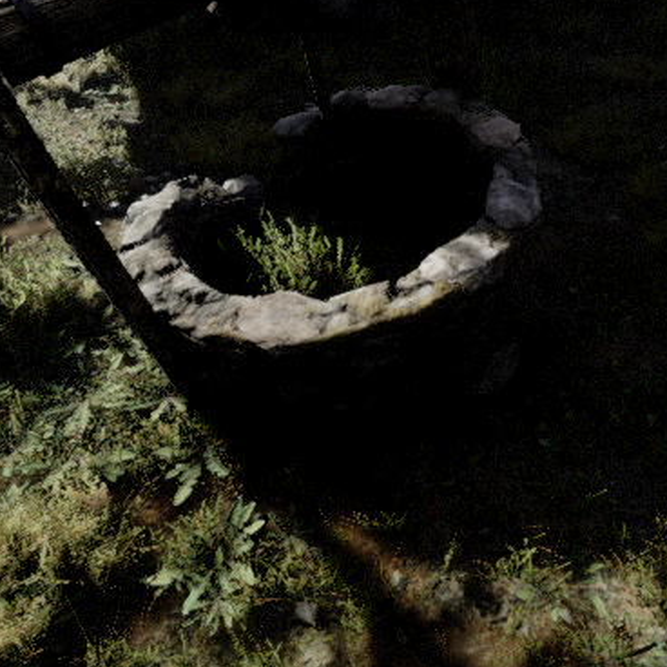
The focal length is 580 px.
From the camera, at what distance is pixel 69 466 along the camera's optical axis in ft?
8.55

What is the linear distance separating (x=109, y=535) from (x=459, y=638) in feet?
4.28

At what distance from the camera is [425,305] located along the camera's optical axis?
210cm

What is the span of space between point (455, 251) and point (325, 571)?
47.9 inches

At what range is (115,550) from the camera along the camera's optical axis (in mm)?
2155

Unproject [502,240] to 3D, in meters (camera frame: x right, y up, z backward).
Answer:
(0.70, 0.38, -2.24)

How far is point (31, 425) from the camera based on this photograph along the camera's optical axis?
9.26 ft

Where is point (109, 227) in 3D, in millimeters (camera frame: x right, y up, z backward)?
(-1493, 759, -4230)

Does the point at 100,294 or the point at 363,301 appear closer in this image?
the point at 363,301

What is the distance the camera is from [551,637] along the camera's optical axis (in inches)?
73.8

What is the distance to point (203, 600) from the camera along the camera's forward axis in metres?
2.05

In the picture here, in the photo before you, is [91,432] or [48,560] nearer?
[48,560]

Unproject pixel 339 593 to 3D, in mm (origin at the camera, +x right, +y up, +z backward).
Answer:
(46, -867, -2077)

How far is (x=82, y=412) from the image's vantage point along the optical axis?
2.73 metres

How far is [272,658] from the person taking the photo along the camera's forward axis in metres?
1.85

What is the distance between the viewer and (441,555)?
84.1 inches

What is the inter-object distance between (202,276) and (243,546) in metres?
1.53

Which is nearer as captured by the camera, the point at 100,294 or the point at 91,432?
the point at 91,432

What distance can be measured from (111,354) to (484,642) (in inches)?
87.4

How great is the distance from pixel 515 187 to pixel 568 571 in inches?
59.4

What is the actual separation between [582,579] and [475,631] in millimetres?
428

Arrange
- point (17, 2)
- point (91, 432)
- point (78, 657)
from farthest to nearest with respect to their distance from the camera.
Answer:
point (91, 432) > point (78, 657) > point (17, 2)

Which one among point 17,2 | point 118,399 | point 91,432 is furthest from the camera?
point 118,399
